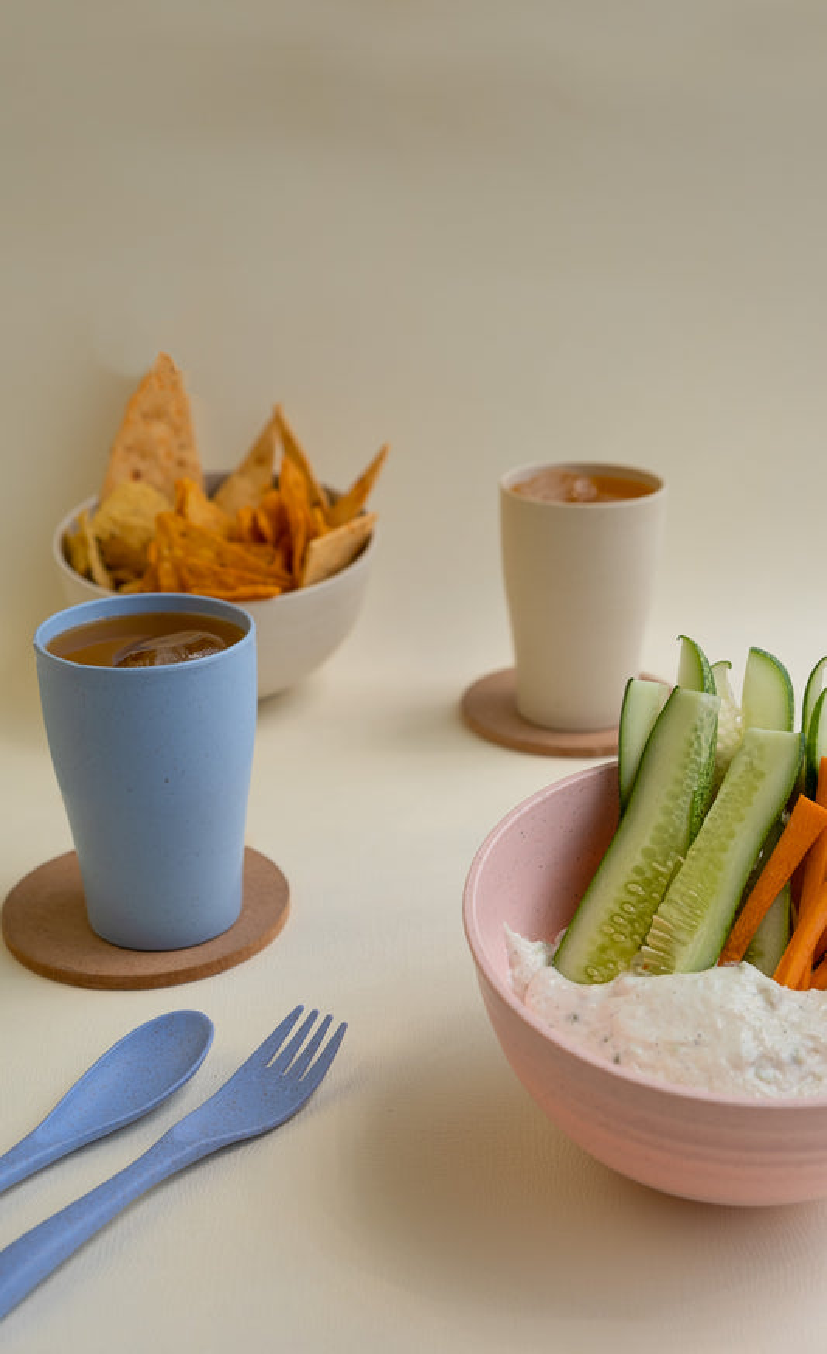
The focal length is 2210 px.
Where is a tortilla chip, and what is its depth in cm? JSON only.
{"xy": [155, 435], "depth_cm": 105.5}
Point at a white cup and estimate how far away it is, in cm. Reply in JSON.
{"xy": [577, 592], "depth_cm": 99.3}
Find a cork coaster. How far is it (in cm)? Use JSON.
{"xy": [519, 730], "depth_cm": 101.4}
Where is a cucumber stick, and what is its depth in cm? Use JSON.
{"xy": [644, 842], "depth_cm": 75.3}
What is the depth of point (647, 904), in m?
0.748
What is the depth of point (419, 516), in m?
1.144
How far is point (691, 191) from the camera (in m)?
1.111
